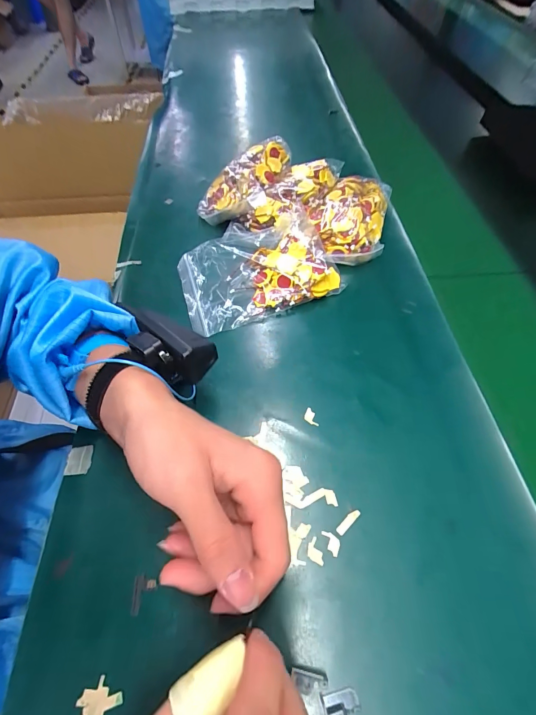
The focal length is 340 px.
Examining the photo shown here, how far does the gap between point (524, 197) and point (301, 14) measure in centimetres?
90.3

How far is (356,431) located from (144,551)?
18.5cm

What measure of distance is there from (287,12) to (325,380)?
3.953ft

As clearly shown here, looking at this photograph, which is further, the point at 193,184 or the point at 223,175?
the point at 193,184

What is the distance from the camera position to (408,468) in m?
0.27

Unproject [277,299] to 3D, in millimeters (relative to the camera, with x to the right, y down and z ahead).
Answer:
(10, -61, 360)

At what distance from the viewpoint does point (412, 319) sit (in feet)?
1.16

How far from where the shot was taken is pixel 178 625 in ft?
0.73

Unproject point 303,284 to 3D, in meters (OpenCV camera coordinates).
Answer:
(0.038, -0.077, 0.360)

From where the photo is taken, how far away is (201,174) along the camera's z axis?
1.794 ft

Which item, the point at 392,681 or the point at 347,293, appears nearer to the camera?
the point at 392,681

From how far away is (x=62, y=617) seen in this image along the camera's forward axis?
8.94 inches

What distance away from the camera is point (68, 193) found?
33.04 inches

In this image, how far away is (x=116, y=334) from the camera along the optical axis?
284mm

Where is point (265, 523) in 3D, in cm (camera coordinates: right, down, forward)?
(-0.1, 8.6, 17.7)

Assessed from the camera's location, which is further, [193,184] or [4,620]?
[193,184]

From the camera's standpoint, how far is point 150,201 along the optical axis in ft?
1.62

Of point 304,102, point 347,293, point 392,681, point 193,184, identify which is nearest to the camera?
point 392,681

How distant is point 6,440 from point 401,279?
516 mm

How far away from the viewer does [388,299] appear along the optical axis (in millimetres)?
371

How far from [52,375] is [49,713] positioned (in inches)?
7.96

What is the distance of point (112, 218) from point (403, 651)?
807 mm

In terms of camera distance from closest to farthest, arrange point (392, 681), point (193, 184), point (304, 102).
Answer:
point (392, 681) → point (193, 184) → point (304, 102)
